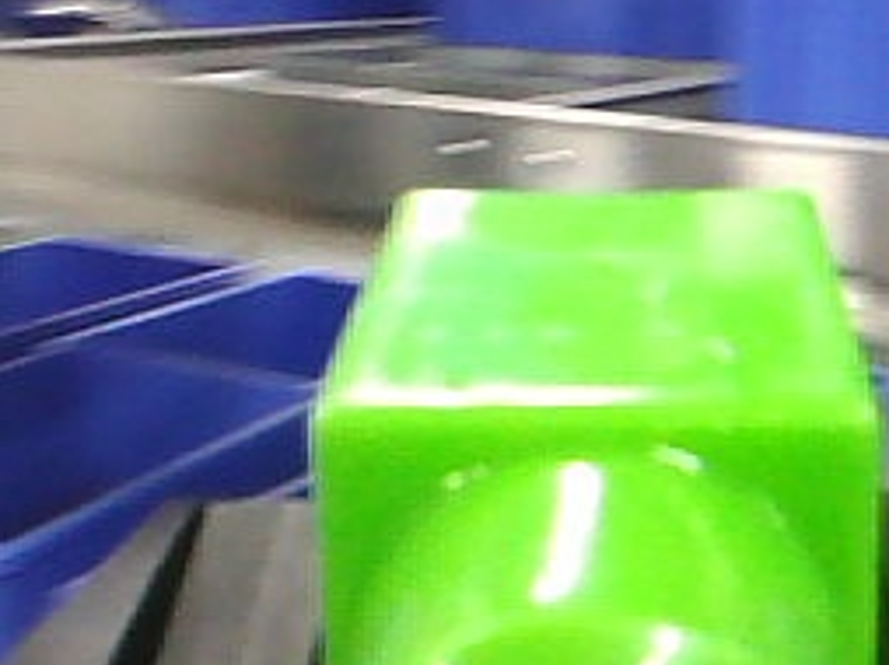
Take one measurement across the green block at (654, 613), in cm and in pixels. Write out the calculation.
Physical span ≈ 2.9 cm
Edge pixels: (325, 607), (878, 618)
Span in the image = √((878 − 325)² + (618 − 607)²) = 553 px
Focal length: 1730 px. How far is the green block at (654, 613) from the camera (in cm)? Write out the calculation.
Distance = focal length × physical span / span in the image = 1730 × 2.9 / 553 = 9.1 cm
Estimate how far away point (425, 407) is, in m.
0.091
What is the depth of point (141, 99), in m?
1.171
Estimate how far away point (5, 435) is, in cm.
181.8
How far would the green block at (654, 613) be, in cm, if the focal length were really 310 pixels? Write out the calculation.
Distance = focal length × physical span / span in the image = 310 × 2.9 / 553 = 1.6 cm
